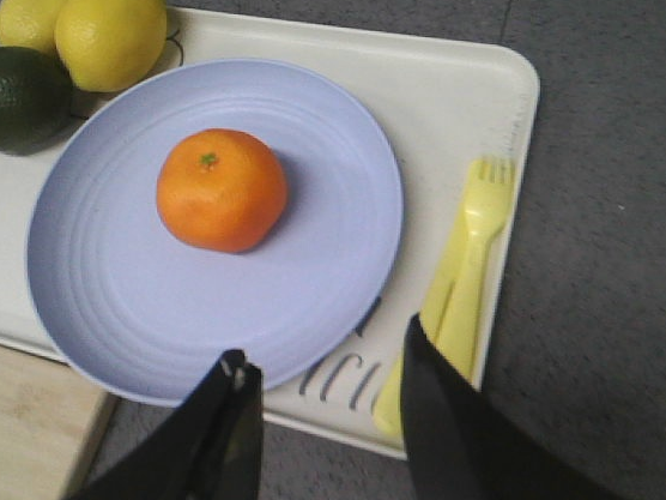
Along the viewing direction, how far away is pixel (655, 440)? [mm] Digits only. 301
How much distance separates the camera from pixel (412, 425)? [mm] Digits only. 104
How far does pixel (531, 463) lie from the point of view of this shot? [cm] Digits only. 7.4
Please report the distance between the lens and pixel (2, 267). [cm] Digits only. 37.7
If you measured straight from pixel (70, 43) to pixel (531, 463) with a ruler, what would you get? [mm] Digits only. 380
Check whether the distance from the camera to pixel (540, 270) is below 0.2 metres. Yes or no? no
